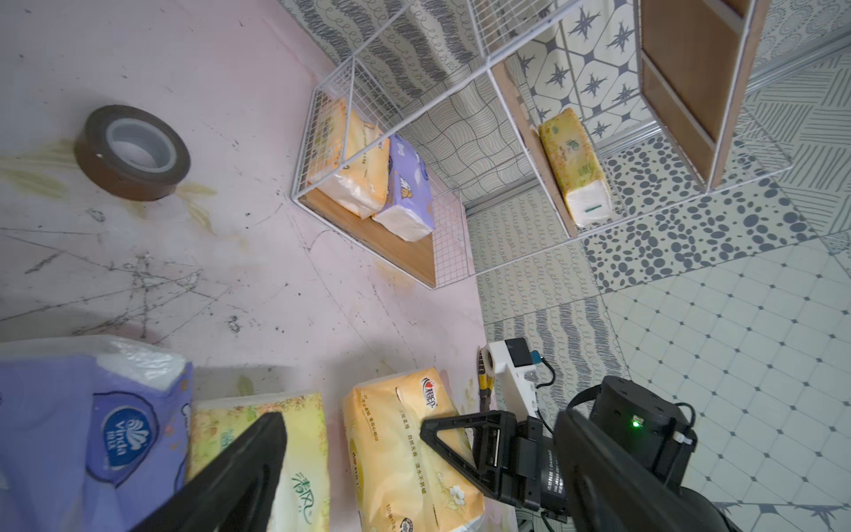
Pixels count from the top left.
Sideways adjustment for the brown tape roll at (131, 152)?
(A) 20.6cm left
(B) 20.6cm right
(A) 20.6cm left
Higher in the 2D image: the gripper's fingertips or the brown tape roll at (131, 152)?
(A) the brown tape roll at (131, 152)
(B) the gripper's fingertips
(A) the brown tape roll at (131, 152)
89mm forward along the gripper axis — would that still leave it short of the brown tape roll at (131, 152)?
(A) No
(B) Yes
(B) Yes
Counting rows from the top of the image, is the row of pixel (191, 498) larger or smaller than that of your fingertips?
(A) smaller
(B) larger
(B) larger
